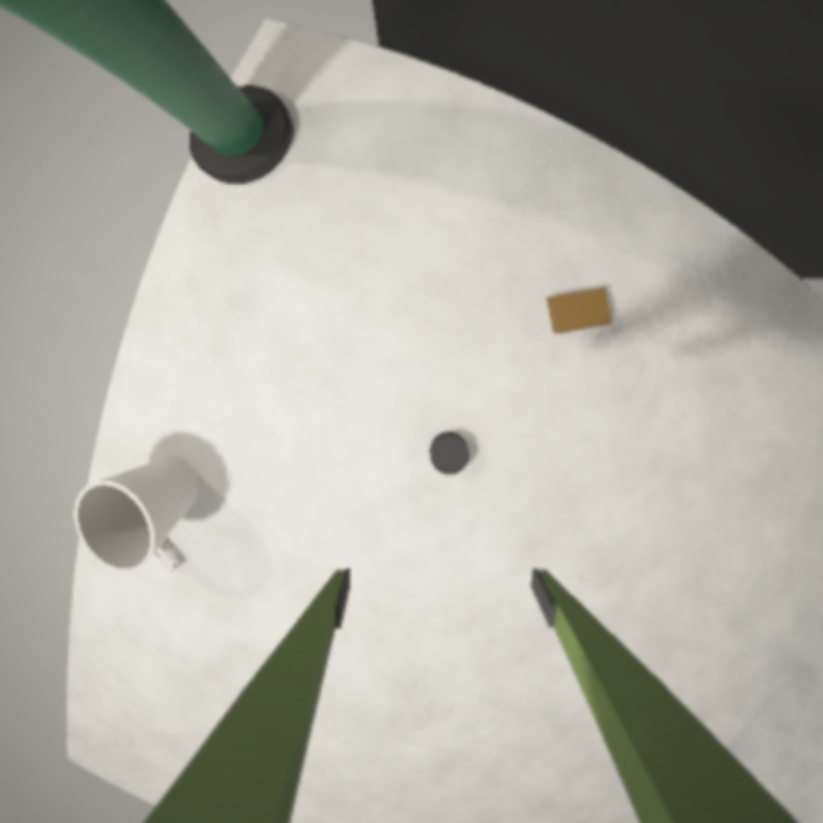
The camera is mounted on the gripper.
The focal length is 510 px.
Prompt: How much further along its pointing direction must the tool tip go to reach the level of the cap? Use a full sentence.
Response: The cap lies ahead of the gripper tips, along the gripper axis, by 26.0 cm.

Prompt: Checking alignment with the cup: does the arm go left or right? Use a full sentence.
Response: To line up with the cup, the gripper must shift left.

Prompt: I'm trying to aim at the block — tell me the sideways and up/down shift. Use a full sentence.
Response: Lining up the fingers on the block means moving them 12.6 cm to the right and 9.5 cm up.

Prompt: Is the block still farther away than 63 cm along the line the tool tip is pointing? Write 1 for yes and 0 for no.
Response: 0

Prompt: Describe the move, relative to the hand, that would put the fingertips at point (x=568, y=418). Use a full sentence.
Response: For the tool tip to get to point (x=568, y=418), move it 12.6 cm to the right, 0.5 cm up and 27.9 cm forward.

